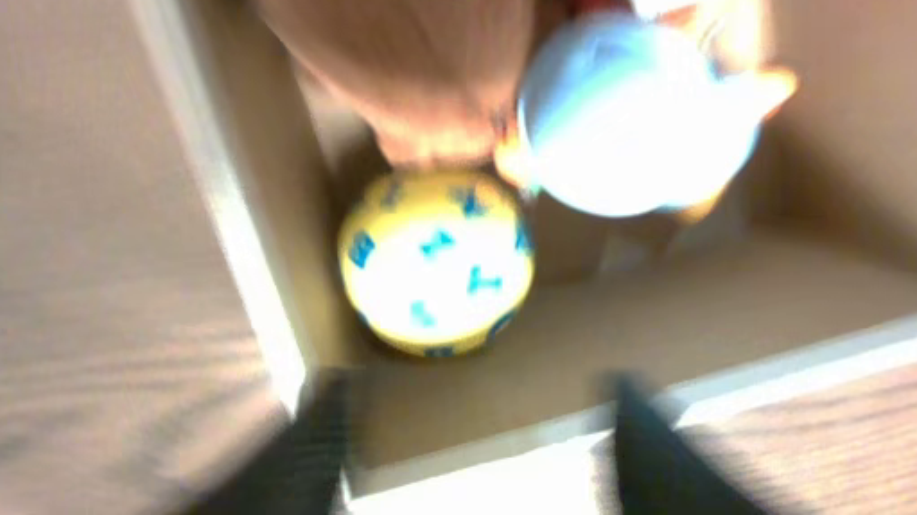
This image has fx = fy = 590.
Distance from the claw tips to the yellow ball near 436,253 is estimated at three inches.
